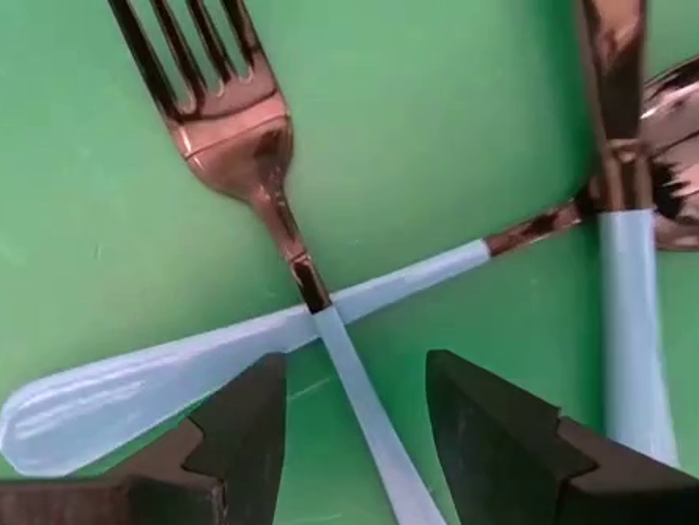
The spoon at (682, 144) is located 8.3 centimeters from the end effector's fingertips.
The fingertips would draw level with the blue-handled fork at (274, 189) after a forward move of 1.2 centimeters.
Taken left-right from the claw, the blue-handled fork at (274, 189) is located 1.7 centimeters to the left.
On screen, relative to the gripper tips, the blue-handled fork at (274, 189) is higher.
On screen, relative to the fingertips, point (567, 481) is lower.
